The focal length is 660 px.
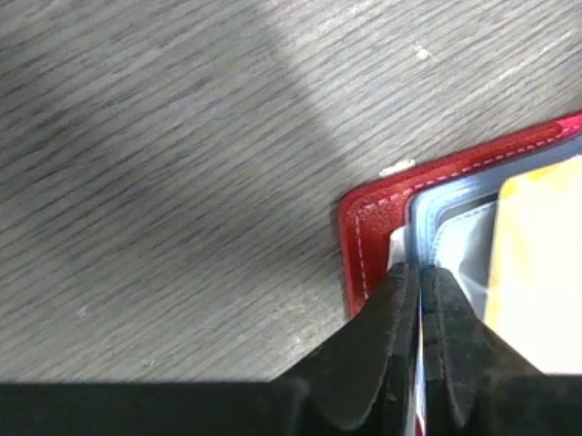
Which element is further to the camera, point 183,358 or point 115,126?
point 183,358

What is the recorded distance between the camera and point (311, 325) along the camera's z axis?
149 millimetres

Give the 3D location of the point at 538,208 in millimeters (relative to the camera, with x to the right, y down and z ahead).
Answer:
(57, -2, 146)

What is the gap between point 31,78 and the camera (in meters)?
0.104

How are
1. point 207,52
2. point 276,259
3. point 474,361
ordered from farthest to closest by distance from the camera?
point 276,259, point 207,52, point 474,361

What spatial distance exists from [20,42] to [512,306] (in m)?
0.118

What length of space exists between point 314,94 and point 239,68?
0.049ft

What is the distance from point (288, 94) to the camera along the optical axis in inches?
4.72

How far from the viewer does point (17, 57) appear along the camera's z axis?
0.102 metres

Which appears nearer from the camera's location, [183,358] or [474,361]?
[474,361]

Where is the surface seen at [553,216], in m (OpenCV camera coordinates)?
(0.062, 0.000, 0.149)

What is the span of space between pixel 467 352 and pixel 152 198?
0.061 metres

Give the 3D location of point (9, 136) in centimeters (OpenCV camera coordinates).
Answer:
(-4.0, -1.2, 10.7)

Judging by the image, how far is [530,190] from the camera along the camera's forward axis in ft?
0.469

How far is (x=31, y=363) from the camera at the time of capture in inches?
5.03

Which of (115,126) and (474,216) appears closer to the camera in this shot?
(115,126)

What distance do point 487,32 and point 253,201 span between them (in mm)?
58

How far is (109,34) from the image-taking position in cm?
10.5

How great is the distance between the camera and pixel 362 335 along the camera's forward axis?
0.330ft

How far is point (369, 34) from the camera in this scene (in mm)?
120

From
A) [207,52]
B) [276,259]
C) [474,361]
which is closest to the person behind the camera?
[474,361]
